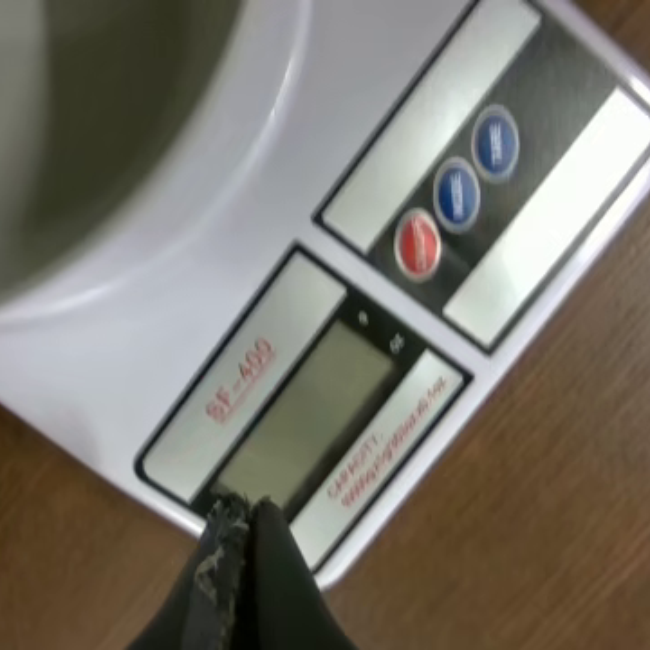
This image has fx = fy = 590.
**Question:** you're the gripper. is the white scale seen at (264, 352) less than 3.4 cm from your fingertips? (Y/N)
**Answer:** N

